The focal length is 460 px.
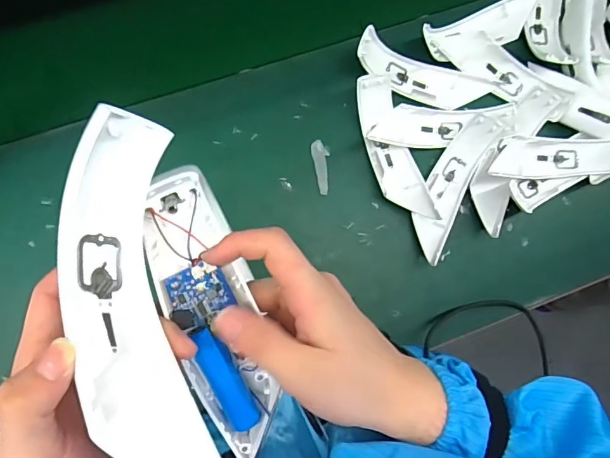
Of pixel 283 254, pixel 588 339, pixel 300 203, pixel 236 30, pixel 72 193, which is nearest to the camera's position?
pixel 72 193

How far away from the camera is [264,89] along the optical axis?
0.57 m

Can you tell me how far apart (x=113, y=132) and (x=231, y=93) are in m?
0.37

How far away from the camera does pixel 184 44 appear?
23.30 inches

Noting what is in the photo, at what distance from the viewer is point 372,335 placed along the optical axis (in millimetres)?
263

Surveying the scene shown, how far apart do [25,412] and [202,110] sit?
429mm

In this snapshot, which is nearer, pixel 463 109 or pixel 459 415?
pixel 459 415

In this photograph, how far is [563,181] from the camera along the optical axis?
1.888ft

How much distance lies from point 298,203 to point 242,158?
0.09 metres

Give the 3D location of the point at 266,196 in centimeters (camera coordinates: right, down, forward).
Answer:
(-4.6, -3.9, 55.2)

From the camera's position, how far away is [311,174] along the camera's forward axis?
556mm

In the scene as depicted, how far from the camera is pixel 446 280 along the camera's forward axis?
560 mm

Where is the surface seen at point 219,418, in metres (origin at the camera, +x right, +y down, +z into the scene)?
(-0.050, 0.110, 0.268)

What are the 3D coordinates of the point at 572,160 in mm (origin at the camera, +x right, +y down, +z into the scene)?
(329, -84, 572)

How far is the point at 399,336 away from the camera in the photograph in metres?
0.55

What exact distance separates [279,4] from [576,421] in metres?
0.58

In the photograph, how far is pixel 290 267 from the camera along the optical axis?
242 mm

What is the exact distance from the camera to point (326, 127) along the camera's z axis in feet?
1.85

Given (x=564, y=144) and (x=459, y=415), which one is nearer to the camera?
(x=459, y=415)

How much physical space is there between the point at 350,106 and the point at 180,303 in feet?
1.25

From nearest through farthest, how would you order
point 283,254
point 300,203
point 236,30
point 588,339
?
point 283,254 → point 300,203 → point 236,30 → point 588,339

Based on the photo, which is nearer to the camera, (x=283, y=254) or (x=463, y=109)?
(x=283, y=254)

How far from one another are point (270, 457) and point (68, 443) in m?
0.13
